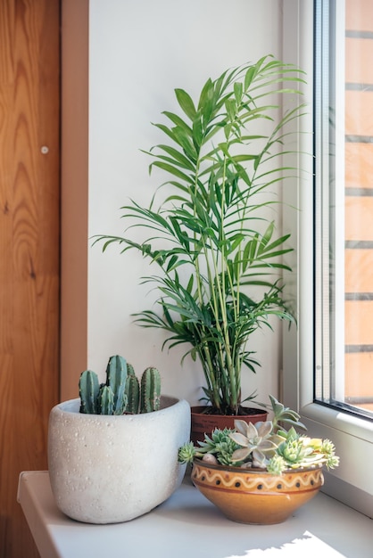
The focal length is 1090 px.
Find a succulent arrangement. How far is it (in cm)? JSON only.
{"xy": [262, 446], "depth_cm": 137.6}
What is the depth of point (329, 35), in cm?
161.0
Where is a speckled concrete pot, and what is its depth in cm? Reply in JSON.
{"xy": [116, 460], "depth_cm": 136.3}
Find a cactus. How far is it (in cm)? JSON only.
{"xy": [120, 389], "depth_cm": 142.9}
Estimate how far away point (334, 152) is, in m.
1.590
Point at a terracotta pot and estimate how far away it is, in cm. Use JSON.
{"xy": [256, 491], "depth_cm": 134.9}
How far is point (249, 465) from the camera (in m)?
1.368
